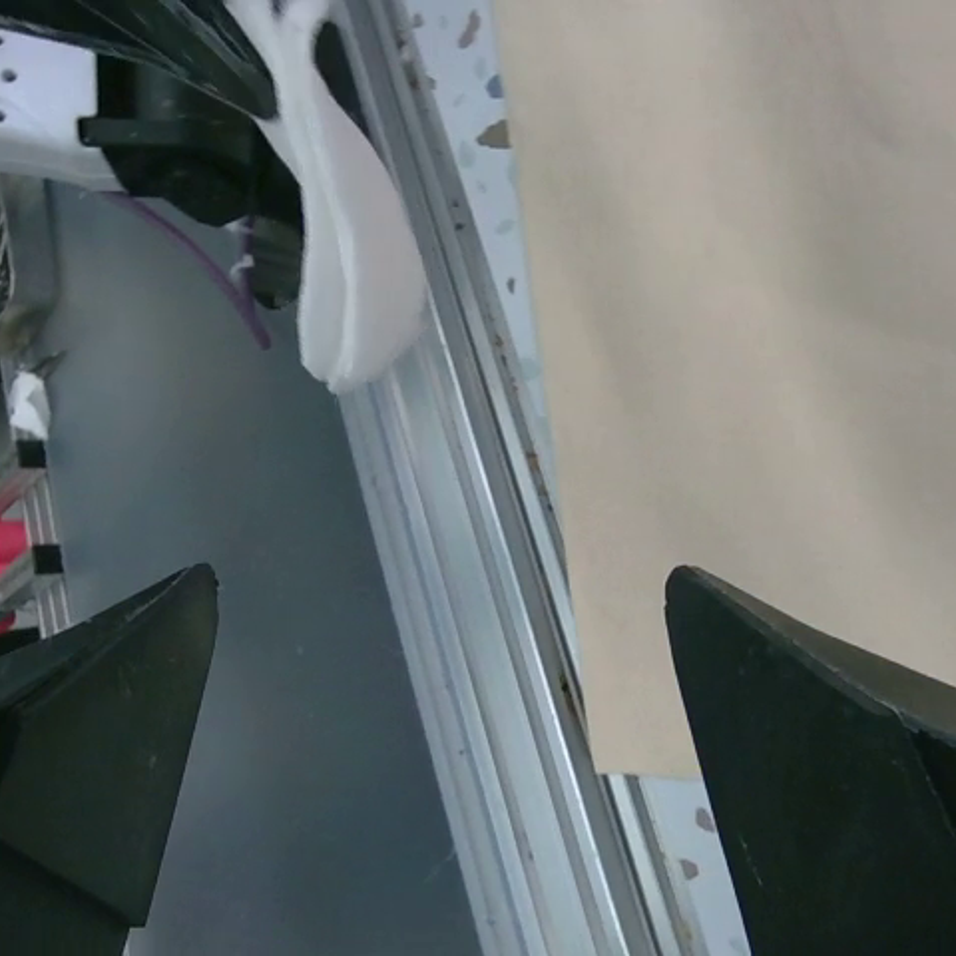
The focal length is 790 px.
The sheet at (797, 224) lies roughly twenty-four centimetres from the fingertips.
